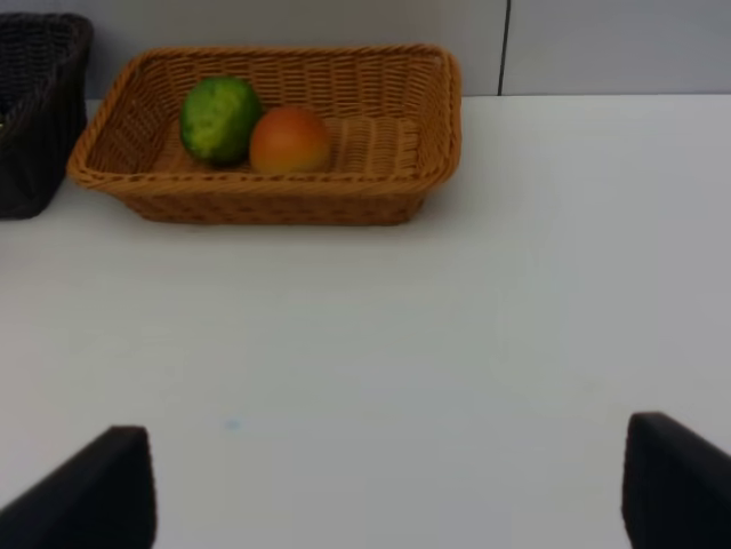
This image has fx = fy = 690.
Query: How far in front of the tool tip does the tan basket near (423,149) sit along the gripper's axis, ignoring sideways offset? I need it in centimetres. Round it. Return JSON.
Result: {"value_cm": 45}
Query: State whether the tan basket appears left or right of the gripper. Return JSON.
Result: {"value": "right"}
